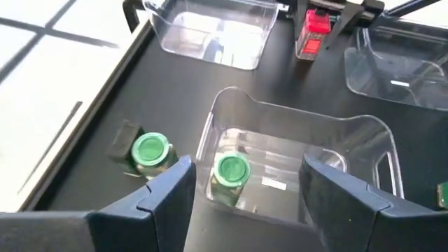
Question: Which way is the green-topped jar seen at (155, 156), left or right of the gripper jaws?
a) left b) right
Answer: a

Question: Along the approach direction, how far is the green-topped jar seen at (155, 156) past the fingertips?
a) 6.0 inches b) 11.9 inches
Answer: a

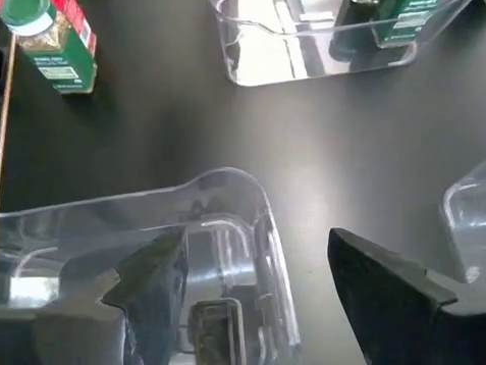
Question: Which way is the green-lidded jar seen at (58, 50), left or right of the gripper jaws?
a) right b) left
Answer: b

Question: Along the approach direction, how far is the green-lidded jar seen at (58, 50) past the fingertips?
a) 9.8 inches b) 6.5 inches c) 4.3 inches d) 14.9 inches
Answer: a

